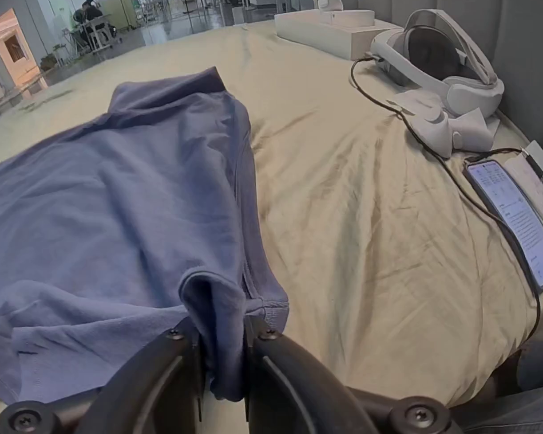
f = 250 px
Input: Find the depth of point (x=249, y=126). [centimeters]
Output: ~28.2 cm.
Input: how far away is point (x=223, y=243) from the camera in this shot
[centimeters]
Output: ~18.2 cm.
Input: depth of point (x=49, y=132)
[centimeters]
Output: ~36.2 cm.
